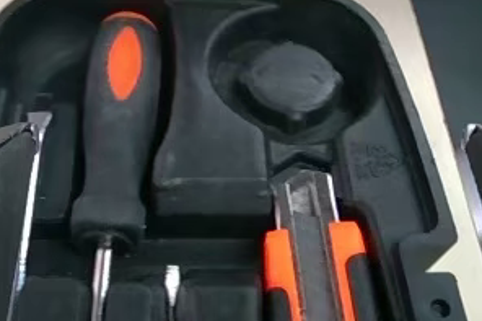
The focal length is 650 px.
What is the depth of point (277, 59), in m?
0.23
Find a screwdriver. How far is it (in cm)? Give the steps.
Position in the image: (121, 100)
Endpoints: (73, 242), (135, 248)
Size in the image = √((135 − 73)² + (248 − 242)²) = 62 px
Real size ≈ 1.8 cm
Distance from the camera = focal length × real size / size in the image = 650 × 1.8 / 62 = 18.9 cm
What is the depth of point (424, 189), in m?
0.19
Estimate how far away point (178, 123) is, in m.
0.20
